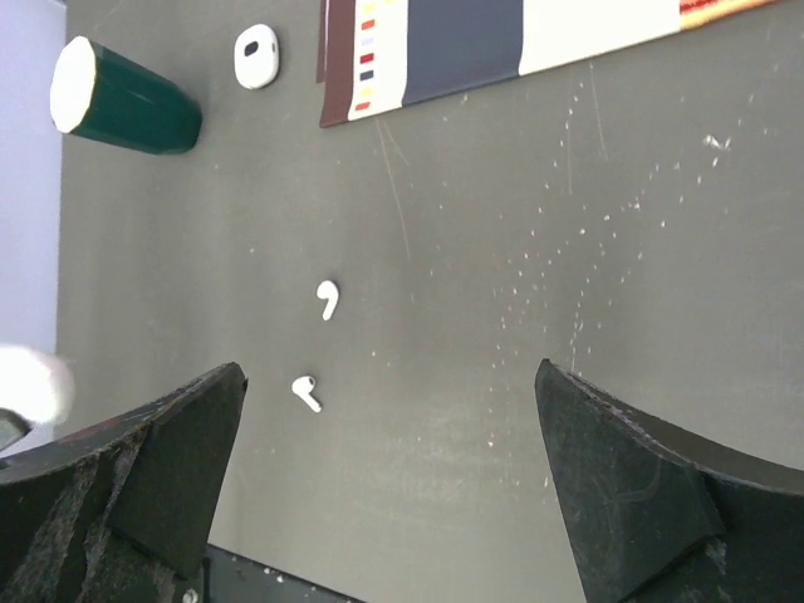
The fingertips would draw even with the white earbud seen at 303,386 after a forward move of 5.2 in.
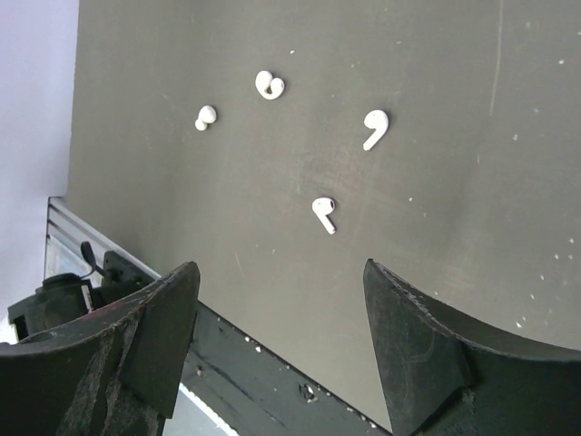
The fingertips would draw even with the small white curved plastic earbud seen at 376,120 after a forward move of 6.0 in.
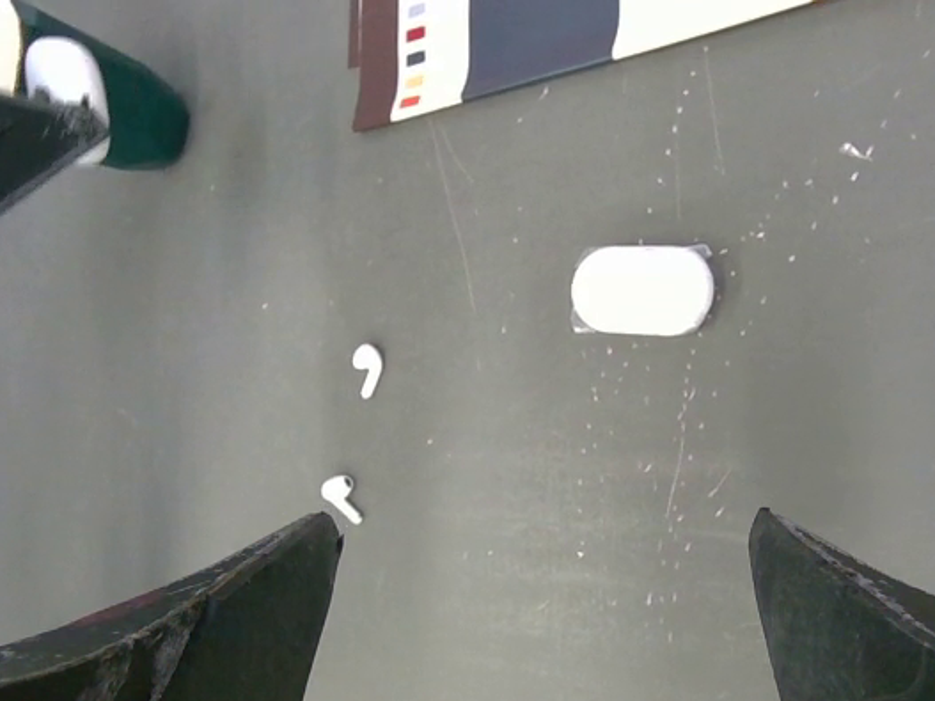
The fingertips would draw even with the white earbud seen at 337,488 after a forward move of 6.5 in.
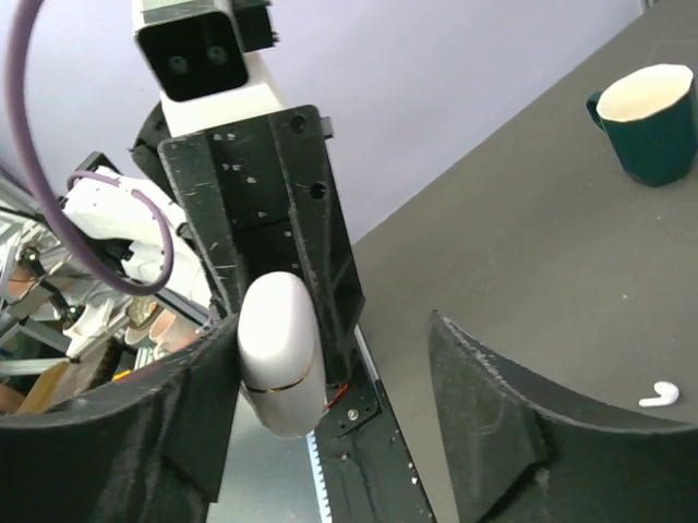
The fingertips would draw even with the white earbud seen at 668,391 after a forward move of 2.7 in.
